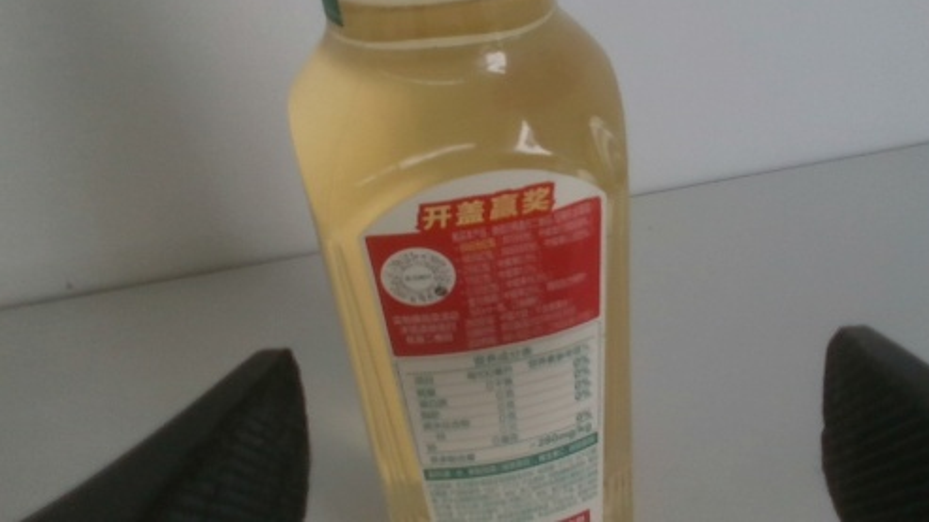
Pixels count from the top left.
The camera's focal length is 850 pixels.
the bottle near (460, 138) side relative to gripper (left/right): left
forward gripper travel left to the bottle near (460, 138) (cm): 3.1
